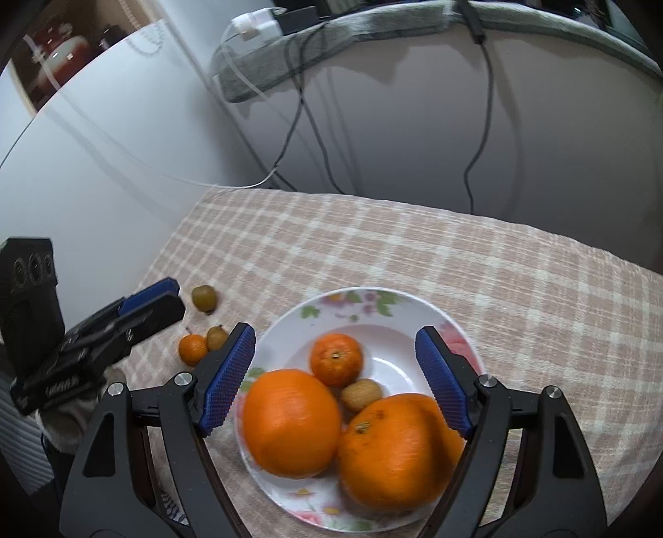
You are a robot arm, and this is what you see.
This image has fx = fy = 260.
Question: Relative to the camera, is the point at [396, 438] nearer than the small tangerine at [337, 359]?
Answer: Yes.

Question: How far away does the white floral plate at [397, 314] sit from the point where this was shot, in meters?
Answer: 0.173 meters.

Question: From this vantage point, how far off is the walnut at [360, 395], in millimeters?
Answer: 148 millimeters.

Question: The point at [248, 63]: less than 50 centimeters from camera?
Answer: Yes.

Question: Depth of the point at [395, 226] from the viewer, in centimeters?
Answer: 25.0 centimeters.

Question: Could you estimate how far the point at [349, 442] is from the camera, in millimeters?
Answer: 111 millimeters.

